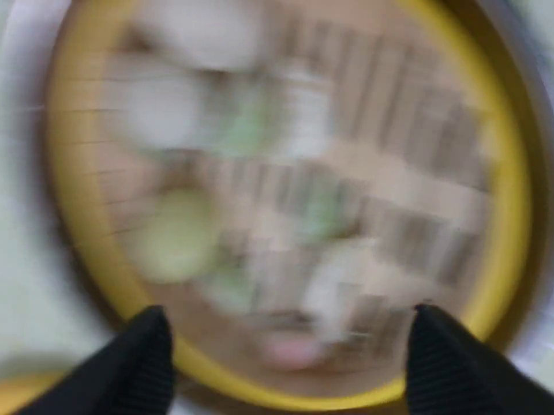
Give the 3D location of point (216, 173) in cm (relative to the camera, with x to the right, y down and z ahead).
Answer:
(-3.6, -2.0, 30.8)

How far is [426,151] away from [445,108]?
25 mm

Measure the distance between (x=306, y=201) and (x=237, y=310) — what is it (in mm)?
78

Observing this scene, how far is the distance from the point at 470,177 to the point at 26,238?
1.041 feet

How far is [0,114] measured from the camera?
0.368 m

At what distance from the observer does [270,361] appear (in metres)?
0.311

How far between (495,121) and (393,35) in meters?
0.067

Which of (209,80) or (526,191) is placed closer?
(526,191)

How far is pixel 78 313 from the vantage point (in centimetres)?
39.4

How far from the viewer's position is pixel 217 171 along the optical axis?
12.12 inches

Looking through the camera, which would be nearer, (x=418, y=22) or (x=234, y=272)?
(x=418, y=22)

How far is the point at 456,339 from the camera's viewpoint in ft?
0.317

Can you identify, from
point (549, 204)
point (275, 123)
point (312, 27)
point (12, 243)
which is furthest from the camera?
point (12, 243)

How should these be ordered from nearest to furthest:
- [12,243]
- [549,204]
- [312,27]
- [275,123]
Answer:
[549,204] < [312,27] < [275,123] < [12,243]

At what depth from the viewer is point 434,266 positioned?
28.5 centimetres

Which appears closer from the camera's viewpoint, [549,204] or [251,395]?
[549,204]

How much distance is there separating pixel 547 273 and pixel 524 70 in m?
0.093

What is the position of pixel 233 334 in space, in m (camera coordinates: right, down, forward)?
(-0.026, 0.076, 0.312)

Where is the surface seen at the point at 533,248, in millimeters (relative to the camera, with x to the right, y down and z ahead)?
(121, 20, 247)

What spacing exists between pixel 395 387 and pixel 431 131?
0.462ft

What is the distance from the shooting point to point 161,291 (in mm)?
310

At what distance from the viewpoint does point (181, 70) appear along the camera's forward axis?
284 mm

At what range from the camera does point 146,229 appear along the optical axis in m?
0.307
